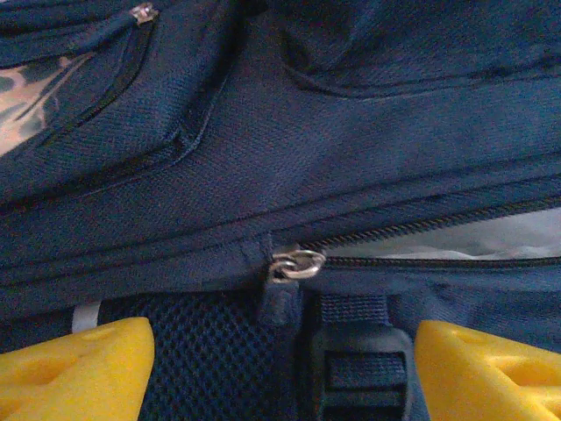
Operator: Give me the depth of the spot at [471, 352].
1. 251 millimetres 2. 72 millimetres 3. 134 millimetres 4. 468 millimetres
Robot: 2
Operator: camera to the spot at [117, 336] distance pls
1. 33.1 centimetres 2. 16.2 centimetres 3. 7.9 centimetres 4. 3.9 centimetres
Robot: 3
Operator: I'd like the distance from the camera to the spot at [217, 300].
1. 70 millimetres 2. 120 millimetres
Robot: 2
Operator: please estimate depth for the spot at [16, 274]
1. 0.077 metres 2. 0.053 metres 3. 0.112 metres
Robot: 3
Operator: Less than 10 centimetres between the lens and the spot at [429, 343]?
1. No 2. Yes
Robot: 2
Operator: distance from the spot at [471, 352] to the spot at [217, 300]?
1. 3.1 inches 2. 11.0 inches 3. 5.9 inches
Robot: 1
